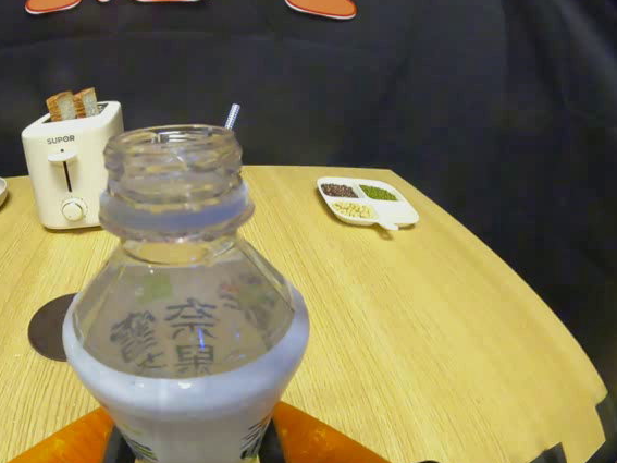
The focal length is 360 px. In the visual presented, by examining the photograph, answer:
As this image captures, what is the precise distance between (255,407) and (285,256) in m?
0.352

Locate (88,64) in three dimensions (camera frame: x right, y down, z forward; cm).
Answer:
(-36.6, -36.5, 49.4)

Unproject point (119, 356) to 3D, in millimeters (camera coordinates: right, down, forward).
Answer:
(-39, 31, 63)

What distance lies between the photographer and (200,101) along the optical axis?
60.4 centimetres

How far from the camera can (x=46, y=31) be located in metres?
0.423

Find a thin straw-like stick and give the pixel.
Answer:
(231, 116)

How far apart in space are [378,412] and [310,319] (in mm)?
122

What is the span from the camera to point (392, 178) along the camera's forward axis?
0.779m

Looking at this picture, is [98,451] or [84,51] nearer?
[98,451]

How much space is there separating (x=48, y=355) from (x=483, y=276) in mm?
555

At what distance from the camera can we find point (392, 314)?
1.212 ft

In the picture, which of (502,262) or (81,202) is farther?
(502,262)

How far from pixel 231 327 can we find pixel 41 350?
0.249 meters

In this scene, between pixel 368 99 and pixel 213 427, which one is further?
pixel 368 99

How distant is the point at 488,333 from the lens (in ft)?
1.234

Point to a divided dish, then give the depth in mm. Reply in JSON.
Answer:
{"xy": [367, 200], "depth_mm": 570}

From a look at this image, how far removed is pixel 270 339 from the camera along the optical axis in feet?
0.253

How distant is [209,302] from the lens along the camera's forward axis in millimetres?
71

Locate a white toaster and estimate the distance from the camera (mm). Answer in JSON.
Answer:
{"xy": [71, 161], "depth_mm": 331}

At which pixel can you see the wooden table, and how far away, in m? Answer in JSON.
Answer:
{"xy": [415, 339], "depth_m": 0.341}

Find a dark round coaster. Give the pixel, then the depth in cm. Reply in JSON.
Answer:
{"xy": [49, 326], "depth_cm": 23.4}

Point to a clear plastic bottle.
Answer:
[185,328]

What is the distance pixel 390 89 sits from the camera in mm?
701
